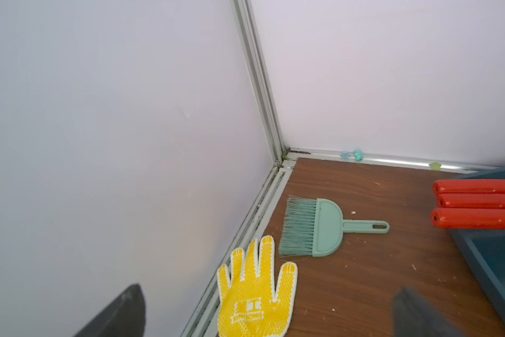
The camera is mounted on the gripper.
Tool tip moves 20 cm along its heading. Still short of the teal brush at (314, 223) afterwards? (yes/no) -> yes
Need to align with the yellow glove at (255, 312): what's my horizontal and vertical correction in centimetres? -> left: 1.5 cm, down: 32.2 cm
Give the horizontal offset in the image from the fingertips to the handle at (351, 225). Answer in centimetres. -> right: 15.8 cm
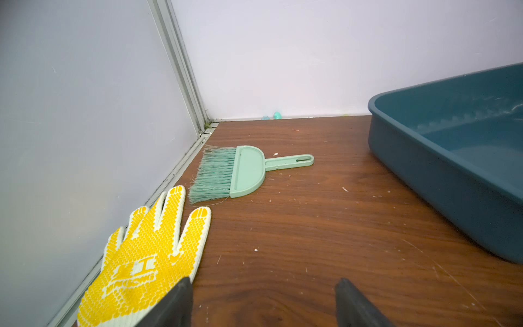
Tool tip moves 11 cm along its heading. Still short of the handle at (300, 160) afterwards? (yes/no) -> yes
Give the horizontal offset in the image from the fingertips to the mint green plastic hand brush at (233, 168). Answer in centimetres. -> left: 4.7 cm
